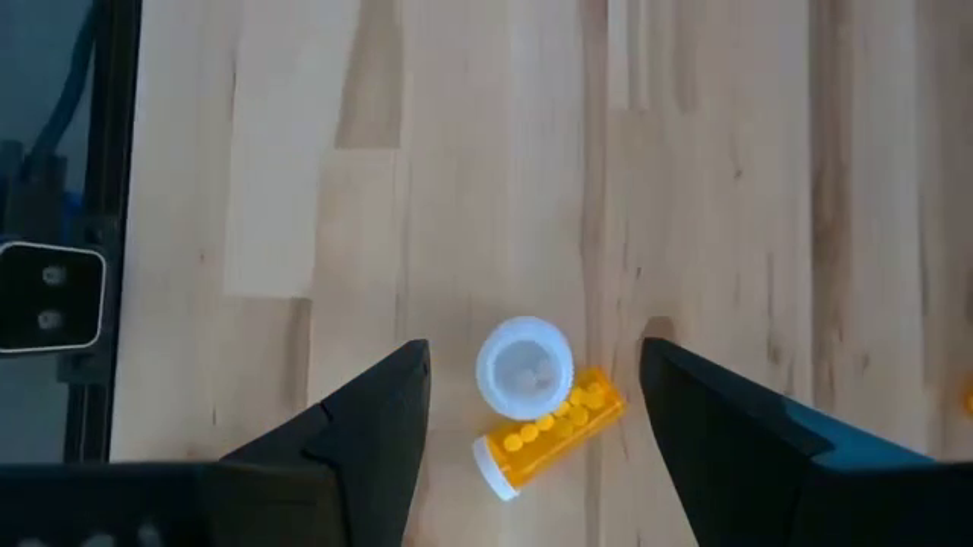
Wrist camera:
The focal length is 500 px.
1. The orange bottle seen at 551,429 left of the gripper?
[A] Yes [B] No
[B]
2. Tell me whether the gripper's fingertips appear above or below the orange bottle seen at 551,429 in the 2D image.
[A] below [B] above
[B]
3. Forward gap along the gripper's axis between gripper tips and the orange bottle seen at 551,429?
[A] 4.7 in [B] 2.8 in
[B]
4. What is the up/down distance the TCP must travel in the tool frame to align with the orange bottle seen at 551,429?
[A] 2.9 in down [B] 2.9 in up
[A]
